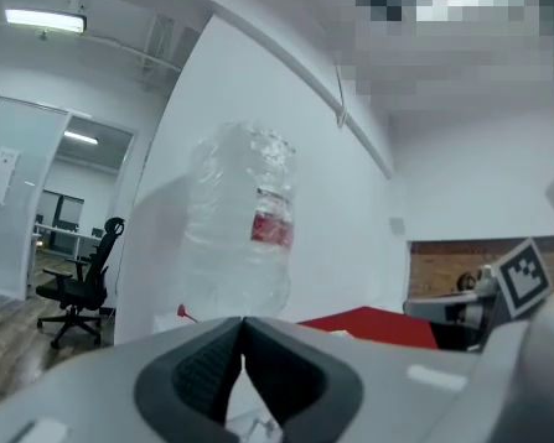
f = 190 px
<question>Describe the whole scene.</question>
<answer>A dark two-fingered gripper reaches over a pale grey surface, with a large clear plastic bottle bearing a red label standing ahead of it. A red surface and a black-and-white square marker are to the right. On the left, a black office chair stands on a wood-look floor near a glass partition and a doorway into another room.</answer>
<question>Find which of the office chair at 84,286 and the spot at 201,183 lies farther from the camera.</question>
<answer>the office chair at 84,286</answer>
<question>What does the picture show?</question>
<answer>A gripper's view of a clear plastic bottle with a red label in a white-walled office or workspace.</answer>
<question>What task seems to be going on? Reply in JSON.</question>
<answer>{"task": "possibly reaching for the clear plastic bottle", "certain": false}</answer>
